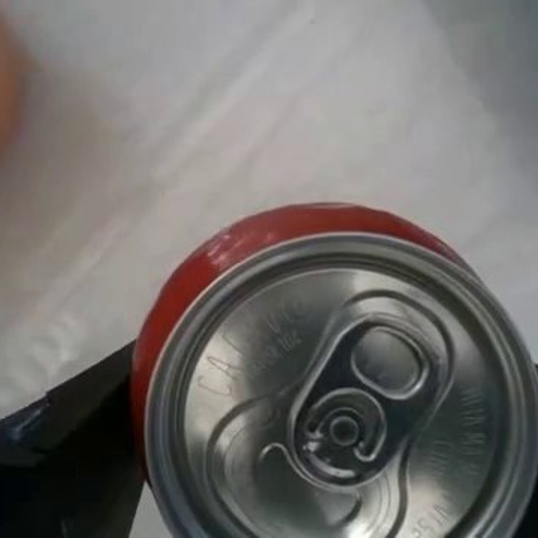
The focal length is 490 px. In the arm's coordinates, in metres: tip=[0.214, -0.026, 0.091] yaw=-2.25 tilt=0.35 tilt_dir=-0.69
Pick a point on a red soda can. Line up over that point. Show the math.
Red soda can: pixel (341, 380)
Going straight down, the gripper lands at: (292, 358)
Gap right in the image ≈ 0.003 m
Gap up in the image ≈ 0.004 m
Image right, in the arm's axes = (cos(yaw), sin(yaw)) = (cos(-2.25), sin(-2.25)) = (-0.628, -0.778)
Image up, in the arm's axes = (-sin(yaw), cos(yaw)) = (0.778, -0.628)
Move = gap right · image right + gap up · image up = 0.003 · (-0.628, -0.778) + 0.004 · (0.778, -0.628) = (0.001, -0.005) m
New position = tip + move = (0.214, -0.026) + (0.001, -0.005) = (0.215, -0.031) m
Length of the move = √(0.001² + (-0.005)²) = 0.005 m
Lined up before the move (within 0.02 m)? 0.005 < 0.02, so yes
